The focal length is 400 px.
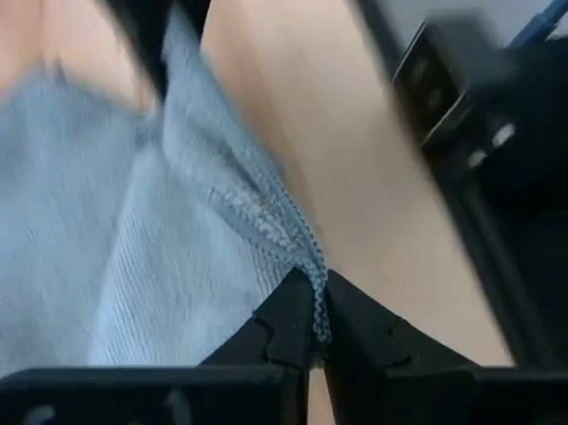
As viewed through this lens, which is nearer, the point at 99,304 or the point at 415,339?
the point at 415,339

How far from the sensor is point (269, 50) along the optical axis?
23.4 centimetres

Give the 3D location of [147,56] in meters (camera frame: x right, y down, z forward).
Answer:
(-0.057, -0.065, 0.166)

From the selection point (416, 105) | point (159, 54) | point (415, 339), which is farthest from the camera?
point (416, 105)

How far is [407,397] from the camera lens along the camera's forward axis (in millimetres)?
49

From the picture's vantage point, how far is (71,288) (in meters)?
0.17

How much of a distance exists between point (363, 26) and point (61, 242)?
0.21 meters

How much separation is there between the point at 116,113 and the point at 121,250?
7.8 centimetres

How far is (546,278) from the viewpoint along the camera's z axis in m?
0.20

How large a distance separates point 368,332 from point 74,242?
158mm

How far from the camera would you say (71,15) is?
23.3cm

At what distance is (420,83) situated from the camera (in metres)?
0.20

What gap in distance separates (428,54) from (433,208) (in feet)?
0.24

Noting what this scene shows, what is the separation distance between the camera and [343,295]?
86 millimetres

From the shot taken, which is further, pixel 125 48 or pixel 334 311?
pixel 125 48

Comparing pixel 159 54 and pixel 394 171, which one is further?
pixel 394 171

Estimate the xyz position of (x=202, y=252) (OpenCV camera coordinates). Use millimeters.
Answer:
(-36, 18, 177)

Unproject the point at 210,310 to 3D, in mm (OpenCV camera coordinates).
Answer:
(-31, 42, 169)

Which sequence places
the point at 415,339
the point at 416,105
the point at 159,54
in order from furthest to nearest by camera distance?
1. the point at 416,105
2. the point at 159,54
3. the point at 415,339

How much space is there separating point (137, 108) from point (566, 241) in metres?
0.23

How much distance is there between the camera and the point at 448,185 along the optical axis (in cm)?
20.8

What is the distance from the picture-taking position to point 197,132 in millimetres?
161

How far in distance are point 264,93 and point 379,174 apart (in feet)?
0.25
